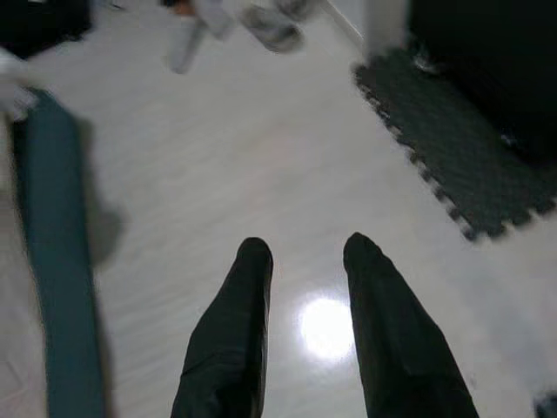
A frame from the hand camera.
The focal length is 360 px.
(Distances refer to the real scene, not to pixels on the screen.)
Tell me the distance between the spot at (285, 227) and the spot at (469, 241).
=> ~37.4 centimeters
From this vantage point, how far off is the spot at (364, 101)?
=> ~88.1 centimeters
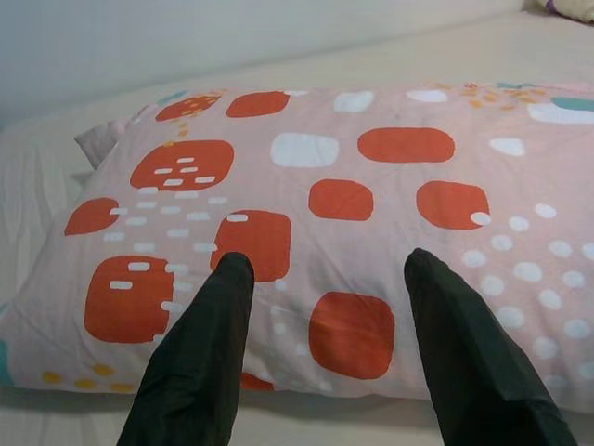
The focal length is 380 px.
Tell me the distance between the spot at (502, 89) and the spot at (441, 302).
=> ~36.6 centimeters
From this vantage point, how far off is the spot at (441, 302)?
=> ~8.0 centimeters
